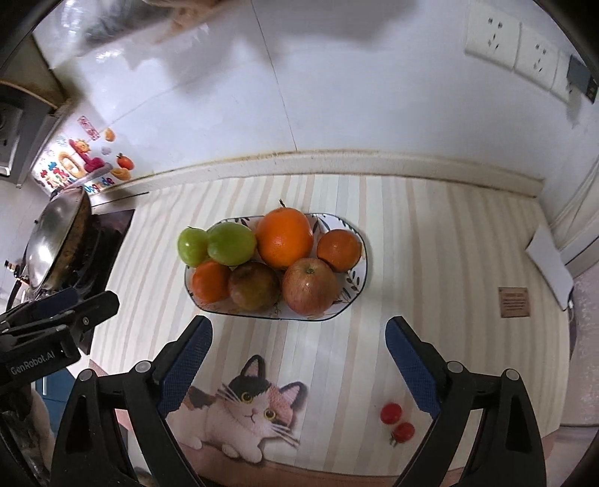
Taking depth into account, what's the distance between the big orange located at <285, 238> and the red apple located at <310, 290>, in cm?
6.9
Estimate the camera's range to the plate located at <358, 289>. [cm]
27.7
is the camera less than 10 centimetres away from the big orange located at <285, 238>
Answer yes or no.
No.
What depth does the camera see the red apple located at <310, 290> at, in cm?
25.0
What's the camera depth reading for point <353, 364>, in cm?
26.1
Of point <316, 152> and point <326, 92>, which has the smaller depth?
point <326, 92>
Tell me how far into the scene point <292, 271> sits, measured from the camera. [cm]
26.0
